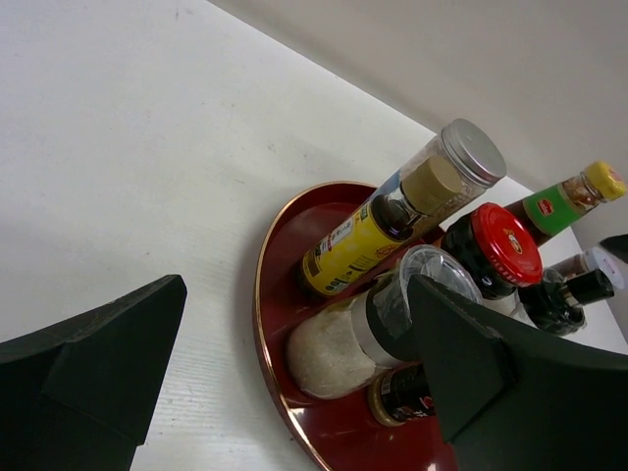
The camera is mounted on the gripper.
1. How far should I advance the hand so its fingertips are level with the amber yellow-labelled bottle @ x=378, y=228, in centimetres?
Around 8.3 centimetres to go.
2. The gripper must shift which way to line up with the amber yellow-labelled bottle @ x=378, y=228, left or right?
Going by the photo, right.
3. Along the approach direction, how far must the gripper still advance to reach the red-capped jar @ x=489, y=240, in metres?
Approx. 0.079 metres.
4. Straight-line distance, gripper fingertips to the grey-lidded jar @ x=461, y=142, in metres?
About 0.191 metres from the grey-lidded jar @ x=461, y=142.
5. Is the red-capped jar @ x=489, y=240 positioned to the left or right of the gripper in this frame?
For the red-capped jar @ x=489, y=240, it's right.
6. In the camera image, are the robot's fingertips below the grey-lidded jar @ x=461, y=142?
Yes.
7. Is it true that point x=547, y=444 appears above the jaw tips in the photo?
No.
